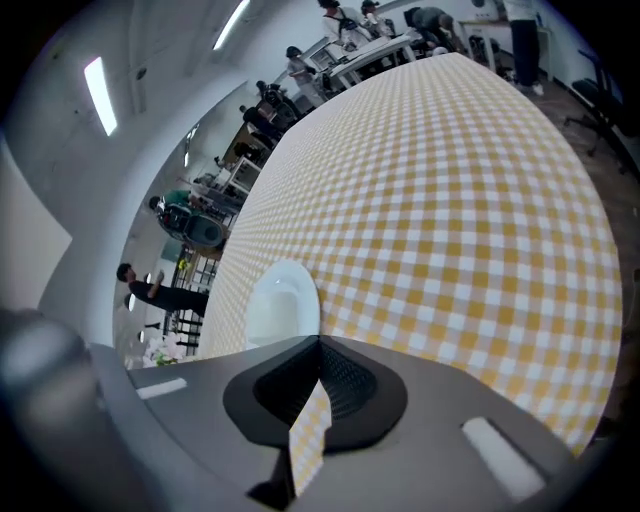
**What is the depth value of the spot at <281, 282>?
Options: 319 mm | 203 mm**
203 mm

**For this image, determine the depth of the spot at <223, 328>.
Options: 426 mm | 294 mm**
294 mm

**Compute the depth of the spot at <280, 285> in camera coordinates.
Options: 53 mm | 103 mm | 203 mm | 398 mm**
203 mm

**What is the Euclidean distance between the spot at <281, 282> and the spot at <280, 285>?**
4 mm.

